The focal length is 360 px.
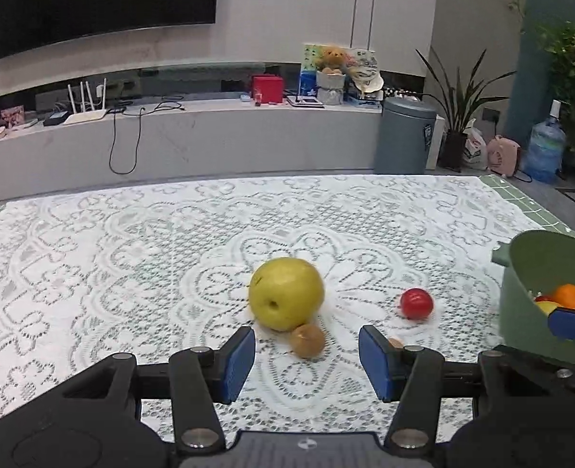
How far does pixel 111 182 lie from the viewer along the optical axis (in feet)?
4.814

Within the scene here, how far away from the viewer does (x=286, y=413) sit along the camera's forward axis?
0.746 ft

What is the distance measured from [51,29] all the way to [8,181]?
73.1cm

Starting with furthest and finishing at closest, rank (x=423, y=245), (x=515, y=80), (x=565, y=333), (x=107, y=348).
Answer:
(x=515, y=80) > (x=423, y=245) > (x=107, y=348) > (x=565, y=333)

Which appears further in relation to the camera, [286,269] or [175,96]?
[175,96]

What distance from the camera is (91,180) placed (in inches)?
56.47

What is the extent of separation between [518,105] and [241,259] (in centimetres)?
250.8

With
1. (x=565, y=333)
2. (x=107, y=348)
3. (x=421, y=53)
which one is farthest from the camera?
(x=421, y=53)

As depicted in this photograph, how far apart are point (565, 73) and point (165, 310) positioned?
9.307 feet

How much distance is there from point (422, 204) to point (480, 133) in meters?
1.791

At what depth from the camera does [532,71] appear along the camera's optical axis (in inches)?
74.21

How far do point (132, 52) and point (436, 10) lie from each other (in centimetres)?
162.2

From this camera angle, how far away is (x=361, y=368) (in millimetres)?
263

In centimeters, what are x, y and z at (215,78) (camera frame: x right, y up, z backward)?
(-36.2, 76.9, -164.1)

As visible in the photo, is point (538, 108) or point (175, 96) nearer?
point (175, 96)

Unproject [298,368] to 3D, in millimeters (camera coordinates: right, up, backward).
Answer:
(8, -103, -264)

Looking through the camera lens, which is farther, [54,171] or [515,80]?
[515,80]

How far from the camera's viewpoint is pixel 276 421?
0.221 meters

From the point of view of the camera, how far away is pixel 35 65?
4.237 ft

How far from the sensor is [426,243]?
42.8 centimetres

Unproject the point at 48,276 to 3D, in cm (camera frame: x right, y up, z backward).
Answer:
(-26.8, -4.4, -33.3)

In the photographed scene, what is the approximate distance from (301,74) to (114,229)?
1503 mm

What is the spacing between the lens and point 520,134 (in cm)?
213.6
